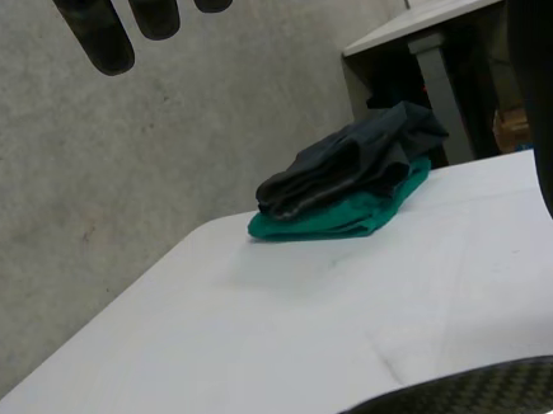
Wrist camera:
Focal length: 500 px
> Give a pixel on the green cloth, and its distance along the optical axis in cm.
(332, 217), 64 cm
